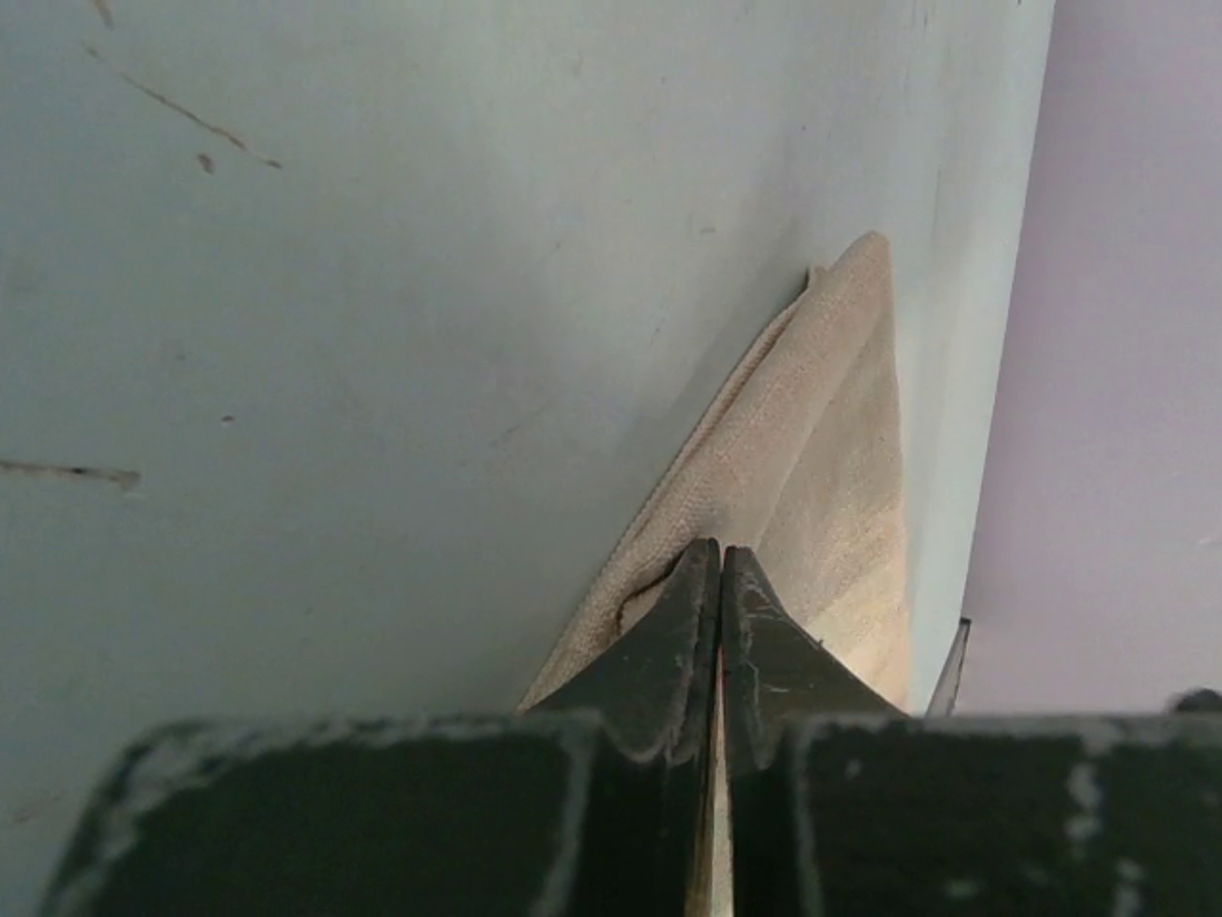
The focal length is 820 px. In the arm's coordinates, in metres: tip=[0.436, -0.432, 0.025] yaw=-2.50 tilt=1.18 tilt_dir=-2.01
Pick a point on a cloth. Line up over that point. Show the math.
Cloth: pixel (778, 486)
Where the gripper would land: (674, 548)
Error right in the image ≈ 0.029 m
Error up in the image ≈ 0.002 m
Image right, in the arm's axes = (cos(yaw), sin(yaw)) = (cos(-2.50), sin(-2.50)) = (-0.801, -0.598)
Image up, in the arm's axes = (-sin(yaw), cos(yaw)) = (0.598, -0.801)
Move = error right × image right + error up × image up = 0.029 × (-0.801, -0.598) + 0.002 × (0.598, -0.801) = (-0.022, -0.019) m
Goal = tip + move = (0.436, -0.432) + (-0.022, -0.019) = (0.414, -0.451) m
Length of the move = √((-0.022)² + (-0.019)²) = 0.029 m
Lined up before moving (within 0.02 m)? 0.029 ≥ 0.02, so no
